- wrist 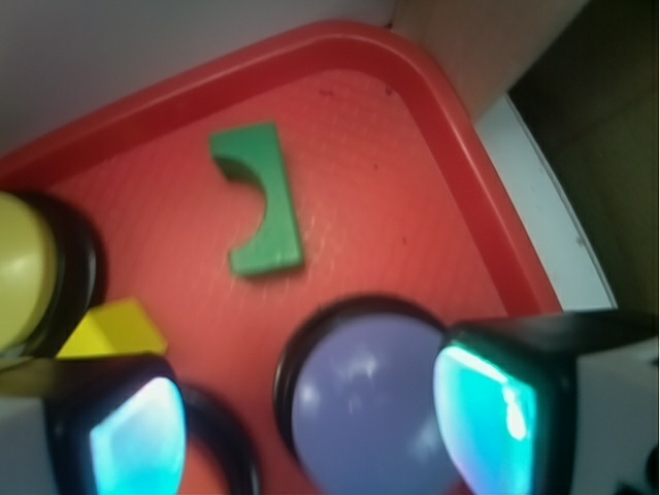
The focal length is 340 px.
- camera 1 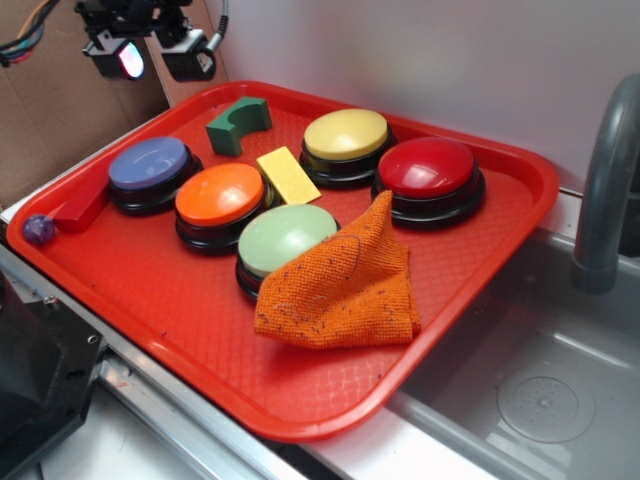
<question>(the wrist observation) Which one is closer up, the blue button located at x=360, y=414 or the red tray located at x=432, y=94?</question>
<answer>the blue button</answer>
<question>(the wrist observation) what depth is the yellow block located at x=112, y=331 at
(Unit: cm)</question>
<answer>13.8 cm</answer>
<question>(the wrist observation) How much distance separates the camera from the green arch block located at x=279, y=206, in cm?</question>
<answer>13.5 cm</answer>
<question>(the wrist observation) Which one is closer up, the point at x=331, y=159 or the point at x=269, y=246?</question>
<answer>the point at x=269, y=246</answer>
